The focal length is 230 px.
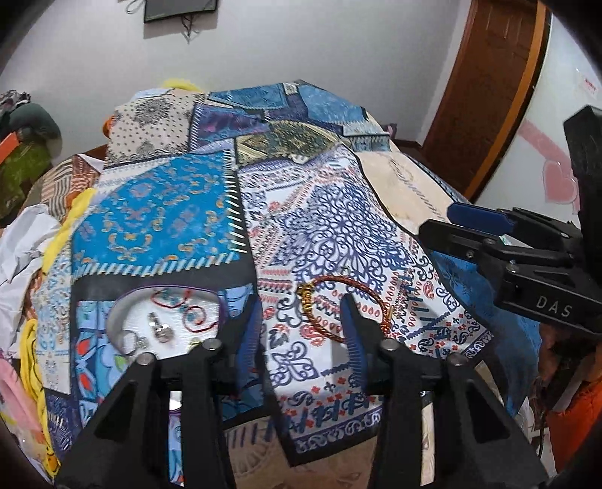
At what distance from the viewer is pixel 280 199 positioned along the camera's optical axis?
0.268 m

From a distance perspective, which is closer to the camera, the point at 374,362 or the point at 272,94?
the point at 374,362

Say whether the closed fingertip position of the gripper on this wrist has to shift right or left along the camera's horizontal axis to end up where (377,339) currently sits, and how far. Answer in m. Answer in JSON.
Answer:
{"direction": "right", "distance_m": 0.031}

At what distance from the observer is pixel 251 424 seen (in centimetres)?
10.2

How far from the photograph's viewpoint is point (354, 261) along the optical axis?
18.1 cm

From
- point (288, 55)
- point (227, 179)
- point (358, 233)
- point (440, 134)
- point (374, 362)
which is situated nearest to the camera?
point (374, 362)

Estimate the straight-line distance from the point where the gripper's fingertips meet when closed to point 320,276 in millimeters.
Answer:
43

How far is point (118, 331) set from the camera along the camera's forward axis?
0.129 m

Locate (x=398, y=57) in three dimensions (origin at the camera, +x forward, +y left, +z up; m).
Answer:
(1.209, -0.728, 1.395)

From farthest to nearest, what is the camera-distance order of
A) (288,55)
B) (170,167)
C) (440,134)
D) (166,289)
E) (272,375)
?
(440,134), (288,55), (170,167), (166,289), (272,375)

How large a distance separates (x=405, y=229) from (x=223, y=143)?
35.3 centimetres

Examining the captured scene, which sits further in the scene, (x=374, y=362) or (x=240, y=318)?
(x=240, y=318)

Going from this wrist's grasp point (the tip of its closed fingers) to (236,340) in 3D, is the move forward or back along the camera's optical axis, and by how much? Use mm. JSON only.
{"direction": "back", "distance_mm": 48}

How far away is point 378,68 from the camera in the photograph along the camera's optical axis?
4.158 feet

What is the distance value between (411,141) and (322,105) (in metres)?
1.785

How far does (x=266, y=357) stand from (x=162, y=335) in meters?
0.082

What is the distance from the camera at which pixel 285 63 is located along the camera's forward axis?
1.101 m

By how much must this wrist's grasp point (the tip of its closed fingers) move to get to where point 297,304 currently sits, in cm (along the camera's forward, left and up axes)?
(2.6, 0.3, -0.8)

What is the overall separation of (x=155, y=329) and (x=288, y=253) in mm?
127

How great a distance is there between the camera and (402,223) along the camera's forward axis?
24.1 cm

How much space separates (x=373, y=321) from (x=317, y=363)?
59 millimetres

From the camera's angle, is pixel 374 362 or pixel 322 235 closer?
pixel 374 362

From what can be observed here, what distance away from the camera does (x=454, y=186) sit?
161.6cm

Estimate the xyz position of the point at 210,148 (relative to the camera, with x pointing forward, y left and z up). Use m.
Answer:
(0.380, 0.169, 0.174)

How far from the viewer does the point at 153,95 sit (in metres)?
0.442

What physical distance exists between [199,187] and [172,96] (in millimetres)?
415

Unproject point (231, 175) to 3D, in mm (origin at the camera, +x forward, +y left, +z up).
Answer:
(282, 91, 87)
